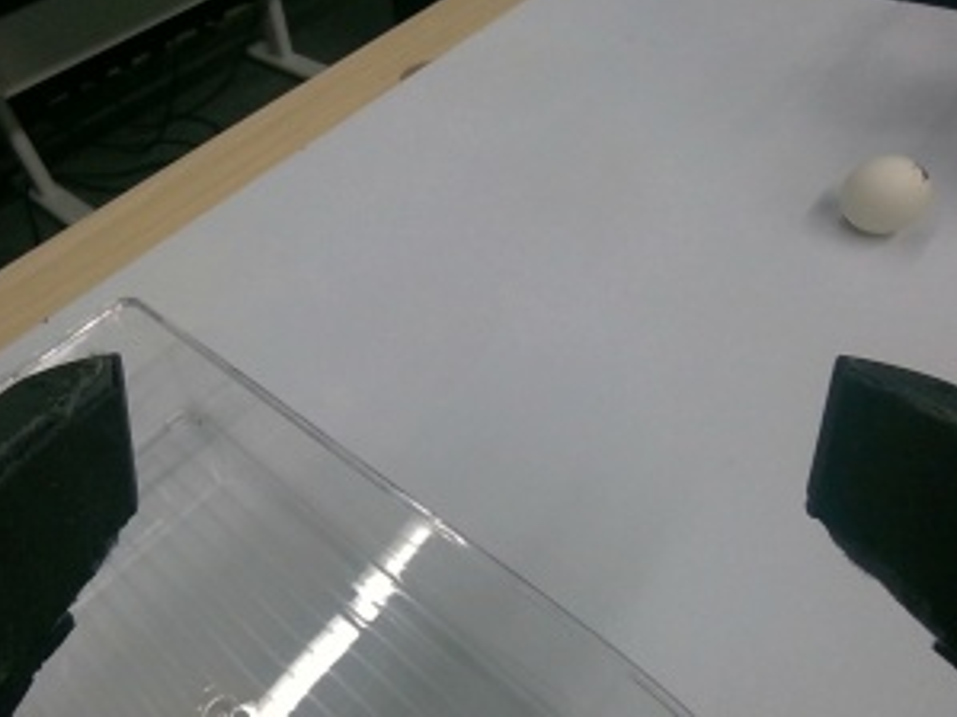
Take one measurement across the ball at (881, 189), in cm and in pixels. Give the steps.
Real size ~ 3.8 cm
Edges: (870, 162), (897, 230)
Size in pixels = sqrt((897 - 870)**2 + (230 - 162)**2) = 73 px
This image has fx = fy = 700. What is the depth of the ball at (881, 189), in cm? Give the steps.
Distance = focal length * real size / size in pixels = 700 * 3.8 / 73 = 36.4 cm
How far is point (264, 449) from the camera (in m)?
0.330
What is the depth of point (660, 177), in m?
0.426
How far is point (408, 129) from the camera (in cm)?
49.2
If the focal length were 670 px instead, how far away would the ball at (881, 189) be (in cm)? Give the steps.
Distance = focal length * real size / size in pixels = 670 * 3.8 / 73 = 34.9 cm
